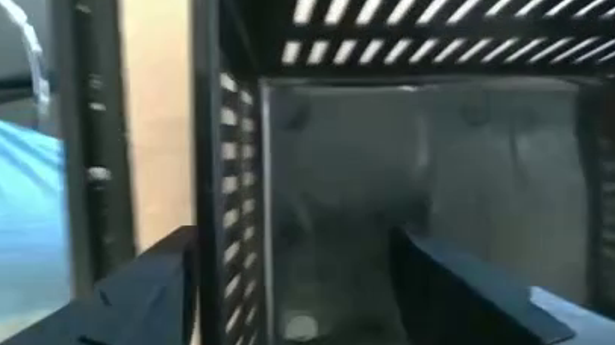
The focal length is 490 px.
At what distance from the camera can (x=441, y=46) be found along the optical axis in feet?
0.41

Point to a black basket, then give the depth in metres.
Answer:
[476,156], 0.152 metres

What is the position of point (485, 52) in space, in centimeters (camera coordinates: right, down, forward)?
(4.6, -3.2, 13.4)

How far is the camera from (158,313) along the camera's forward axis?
0.232 ft

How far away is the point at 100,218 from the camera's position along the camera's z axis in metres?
0.14

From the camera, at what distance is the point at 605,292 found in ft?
0.52

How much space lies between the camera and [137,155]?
13.9 cm

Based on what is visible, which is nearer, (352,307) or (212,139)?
(212,139)

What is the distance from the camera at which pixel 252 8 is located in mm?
100

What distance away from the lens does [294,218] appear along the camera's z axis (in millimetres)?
146

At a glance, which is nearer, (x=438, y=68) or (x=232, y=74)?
(x=232, y=74)

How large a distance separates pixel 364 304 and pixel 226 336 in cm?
6.3

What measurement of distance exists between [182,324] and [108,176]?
0.07 metres

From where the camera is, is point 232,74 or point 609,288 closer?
point 232,74

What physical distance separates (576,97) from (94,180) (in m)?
0.14

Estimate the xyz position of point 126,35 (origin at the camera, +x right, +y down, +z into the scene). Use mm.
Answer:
(-52, -39, 138)

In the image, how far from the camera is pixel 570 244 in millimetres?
157

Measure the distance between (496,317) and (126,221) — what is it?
103mm
